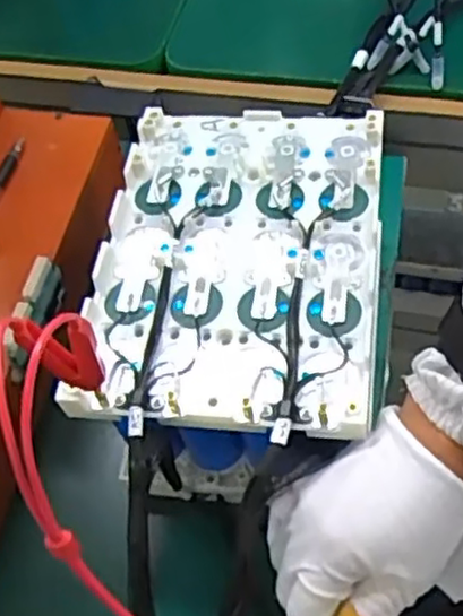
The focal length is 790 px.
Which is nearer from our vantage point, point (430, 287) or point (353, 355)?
point (353, 355)

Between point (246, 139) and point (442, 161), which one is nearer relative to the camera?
point (246, 139)

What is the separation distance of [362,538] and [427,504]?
0.118ft

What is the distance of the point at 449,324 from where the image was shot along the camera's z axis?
1.421 feet

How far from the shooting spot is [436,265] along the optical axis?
42.39 inches

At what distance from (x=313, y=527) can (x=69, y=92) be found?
544mm

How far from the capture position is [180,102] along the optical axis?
768 millimetres

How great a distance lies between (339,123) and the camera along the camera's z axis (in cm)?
55.2

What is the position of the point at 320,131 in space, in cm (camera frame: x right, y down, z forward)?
(6.4, -12.6, 55.1)

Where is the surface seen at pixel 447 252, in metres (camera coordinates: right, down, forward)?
(0.304, -0.078, 1.091)

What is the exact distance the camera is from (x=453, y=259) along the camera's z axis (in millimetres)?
1091

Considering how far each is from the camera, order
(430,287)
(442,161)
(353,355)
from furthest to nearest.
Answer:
(430,287), (442,161), (353,355)

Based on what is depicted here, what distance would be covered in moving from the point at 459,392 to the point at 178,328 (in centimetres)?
17.4

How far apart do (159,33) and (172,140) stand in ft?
1.536

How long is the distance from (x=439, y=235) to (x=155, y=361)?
718 millimetres

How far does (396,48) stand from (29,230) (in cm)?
37.9

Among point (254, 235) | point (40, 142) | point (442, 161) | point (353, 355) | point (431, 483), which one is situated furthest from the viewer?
point (442, 161)

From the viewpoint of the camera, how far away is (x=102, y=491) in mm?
605

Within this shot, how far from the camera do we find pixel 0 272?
59.4 centimetres

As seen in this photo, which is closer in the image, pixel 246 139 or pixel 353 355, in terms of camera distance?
pixel 353 355

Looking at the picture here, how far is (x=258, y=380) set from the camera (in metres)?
0.456

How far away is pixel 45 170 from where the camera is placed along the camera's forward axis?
65.5 centimetres

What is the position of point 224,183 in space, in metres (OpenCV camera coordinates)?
(-0.005, -0.086, 0.538)
